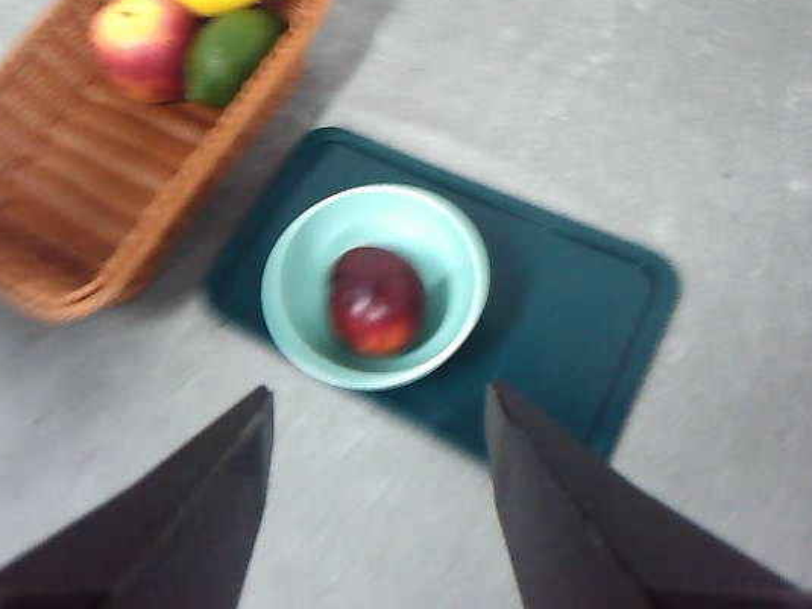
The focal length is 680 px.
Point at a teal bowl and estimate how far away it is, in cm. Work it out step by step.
Pixel: (301, 278)
Endpoints: (261, 287), (487, 287)
Size in the image = 487 − 261 = 226 px
Actual size ≈ 12.6 cm
Distance from the camera = focal length × actual size / size in the image = 680 × 12.6 / 226 = 37.9 cm
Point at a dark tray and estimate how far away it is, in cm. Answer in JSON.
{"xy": [571, 298], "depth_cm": 41.2}
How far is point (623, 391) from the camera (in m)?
0.382
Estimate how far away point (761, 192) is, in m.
0.427
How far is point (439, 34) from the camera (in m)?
0.522
